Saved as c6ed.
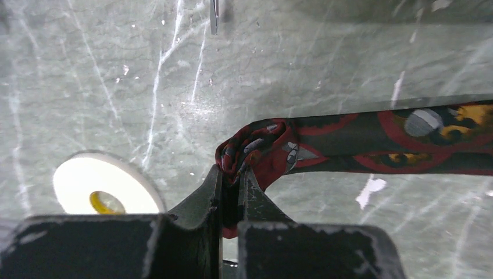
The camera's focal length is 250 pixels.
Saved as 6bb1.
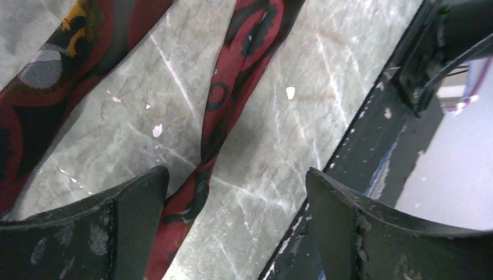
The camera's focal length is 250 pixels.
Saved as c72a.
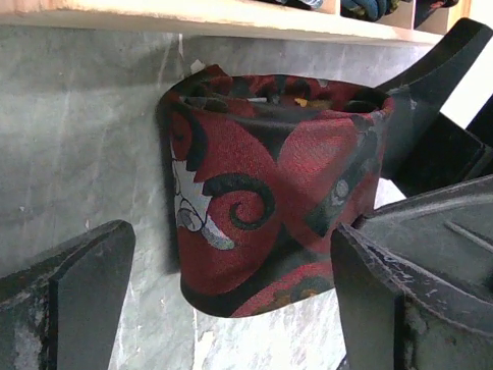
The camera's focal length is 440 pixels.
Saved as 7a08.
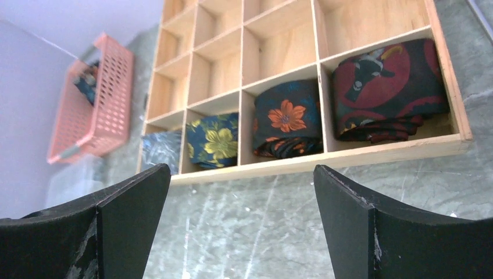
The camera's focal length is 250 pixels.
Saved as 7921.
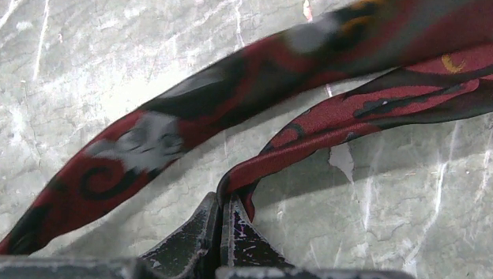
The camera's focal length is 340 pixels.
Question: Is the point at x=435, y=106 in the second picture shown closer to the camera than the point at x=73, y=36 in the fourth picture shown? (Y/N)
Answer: Y

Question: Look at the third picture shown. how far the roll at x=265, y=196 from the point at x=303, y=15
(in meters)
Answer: 0.058 meters

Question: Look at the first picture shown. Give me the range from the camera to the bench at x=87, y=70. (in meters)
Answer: 0.198 meters

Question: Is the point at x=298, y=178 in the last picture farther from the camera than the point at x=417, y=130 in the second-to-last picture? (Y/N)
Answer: N

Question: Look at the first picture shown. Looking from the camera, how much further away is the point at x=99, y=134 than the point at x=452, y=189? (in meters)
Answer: 0.043 meters

